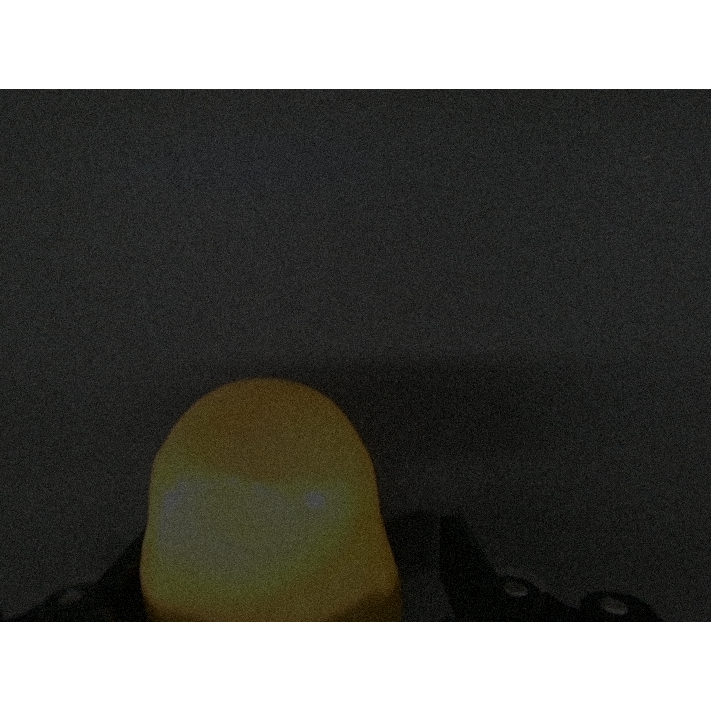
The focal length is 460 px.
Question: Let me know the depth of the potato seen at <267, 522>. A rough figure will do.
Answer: approx. 0.10 metres

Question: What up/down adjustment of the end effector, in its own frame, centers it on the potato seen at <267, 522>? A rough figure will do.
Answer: up 0.03 metres

